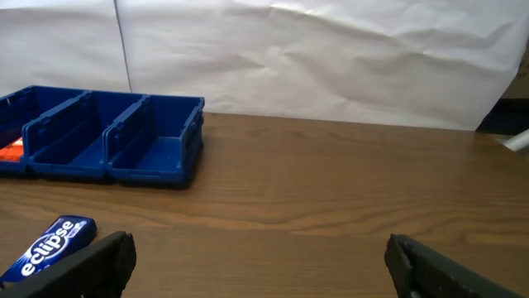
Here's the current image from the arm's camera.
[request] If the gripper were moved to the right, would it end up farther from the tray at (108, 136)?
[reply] yes
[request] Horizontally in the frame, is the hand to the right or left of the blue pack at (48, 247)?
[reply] right
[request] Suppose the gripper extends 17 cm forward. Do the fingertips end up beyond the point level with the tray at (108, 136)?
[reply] no
